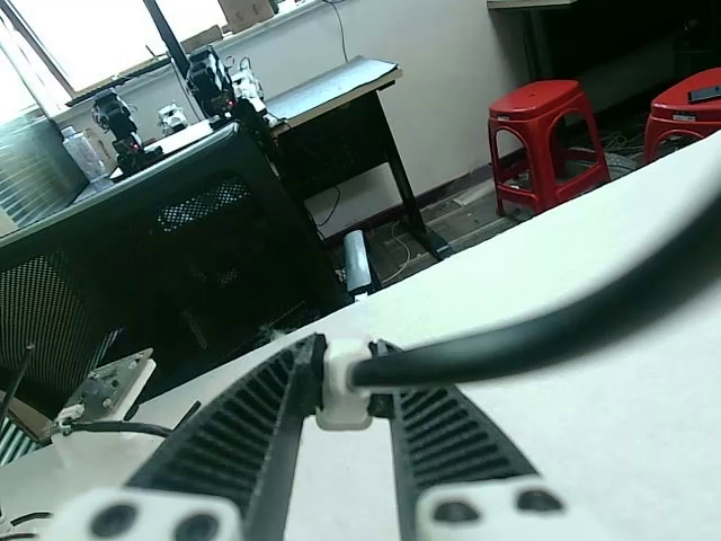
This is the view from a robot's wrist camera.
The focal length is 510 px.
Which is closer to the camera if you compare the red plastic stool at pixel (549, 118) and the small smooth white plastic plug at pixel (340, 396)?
The small smooth white plastic plug, it seems.
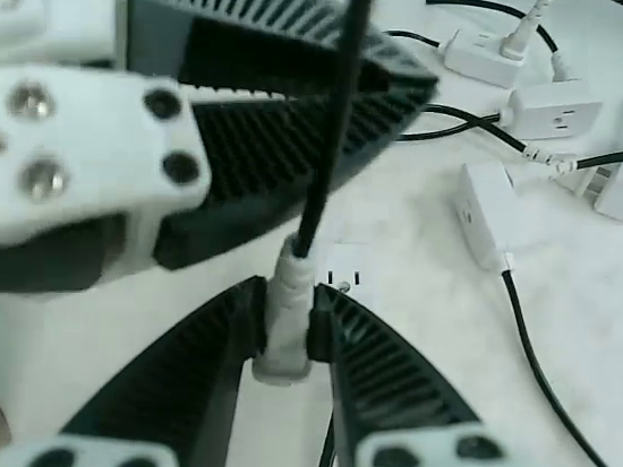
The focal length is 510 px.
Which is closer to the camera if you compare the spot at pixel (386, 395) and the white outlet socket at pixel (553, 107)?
The spot at pixel (386, 395), it seems.
